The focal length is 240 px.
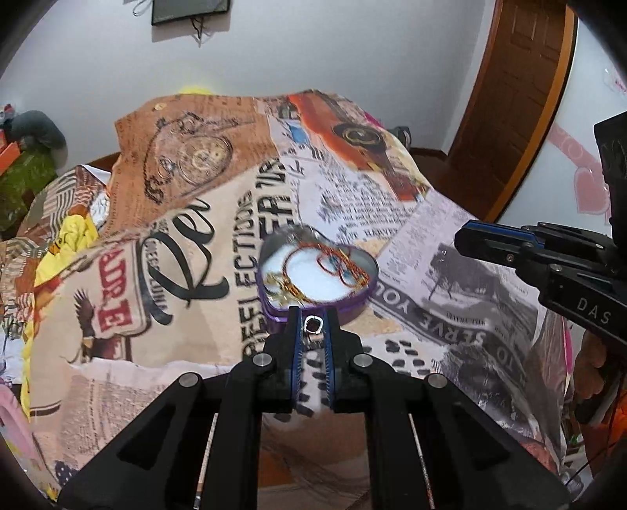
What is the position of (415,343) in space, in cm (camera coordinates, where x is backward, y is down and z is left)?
(-17.6, 7.4, -8.4)

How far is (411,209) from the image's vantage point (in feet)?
1.053

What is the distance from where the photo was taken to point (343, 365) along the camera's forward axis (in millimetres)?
79

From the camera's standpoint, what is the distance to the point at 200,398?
6.0 centimetres

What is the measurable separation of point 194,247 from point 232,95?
126.4cm

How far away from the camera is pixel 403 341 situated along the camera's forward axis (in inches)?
6.96

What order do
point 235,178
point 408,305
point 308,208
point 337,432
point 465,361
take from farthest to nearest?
point 235,178 > point 308,208 > point 408,305 > point 465,361 > point 337,432

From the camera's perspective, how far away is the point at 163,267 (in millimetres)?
212

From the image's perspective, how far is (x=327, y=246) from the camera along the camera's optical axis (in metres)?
0.220

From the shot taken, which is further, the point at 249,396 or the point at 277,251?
the point at 277,251

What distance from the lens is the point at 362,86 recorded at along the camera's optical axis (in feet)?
4.243

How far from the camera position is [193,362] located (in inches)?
5.94

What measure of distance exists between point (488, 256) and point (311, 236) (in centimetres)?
15.3

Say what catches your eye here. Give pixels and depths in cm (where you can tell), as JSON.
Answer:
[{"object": "heart-shaped tin", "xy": [274, 310], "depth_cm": 15.2}, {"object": "ring", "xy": [314, 325]}]

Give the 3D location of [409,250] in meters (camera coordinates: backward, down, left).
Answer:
(-0.260, -0.003, -0.108)

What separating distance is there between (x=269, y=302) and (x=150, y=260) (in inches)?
5.96

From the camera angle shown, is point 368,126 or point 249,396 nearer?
point 249,396

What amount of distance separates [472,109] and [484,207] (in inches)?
33.98
